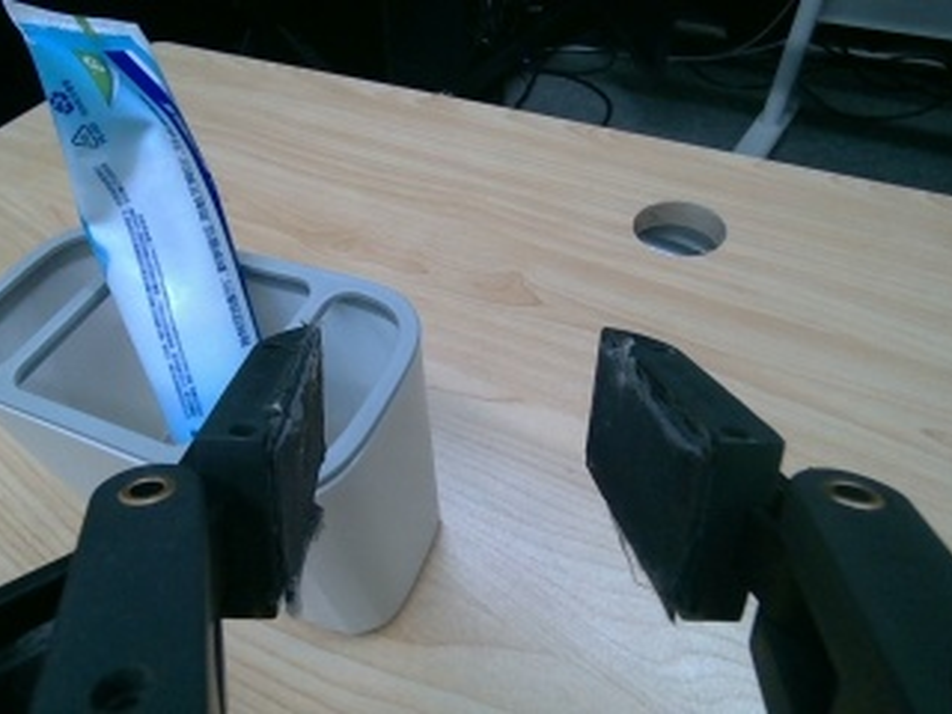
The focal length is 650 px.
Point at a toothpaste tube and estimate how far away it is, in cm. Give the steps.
Pixel: (156, 227)
Edge pixels: (84, 226), (210, 181)
Size in the image = sqrt((210 - 84)^2 + (226 - 181)^2) = 134 px
Actual size: about 4.2 cm
Depth = focal length * actual size / size in the image = 650 * 4.2 / 134 = 20.4 cm
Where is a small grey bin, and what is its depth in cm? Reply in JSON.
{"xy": [37, 352], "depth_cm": 19.7}
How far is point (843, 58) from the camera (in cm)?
159.5
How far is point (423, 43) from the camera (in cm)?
170.5
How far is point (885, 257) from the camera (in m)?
0.33
